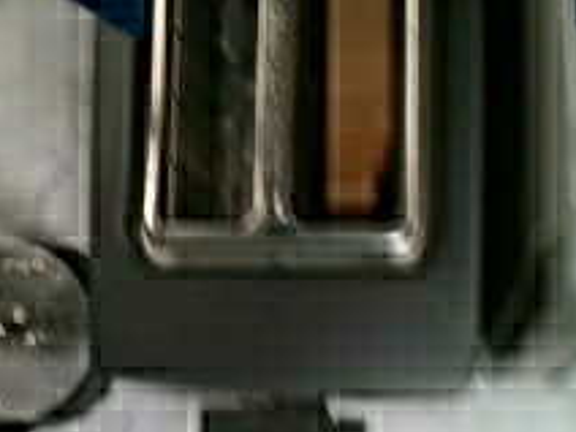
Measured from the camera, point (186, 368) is 28 centimeters away.
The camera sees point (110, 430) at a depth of 46 centimeters.
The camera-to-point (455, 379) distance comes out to 27 centimeters.
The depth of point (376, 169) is 26 centimeters.
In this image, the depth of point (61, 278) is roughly 41 centimeters.
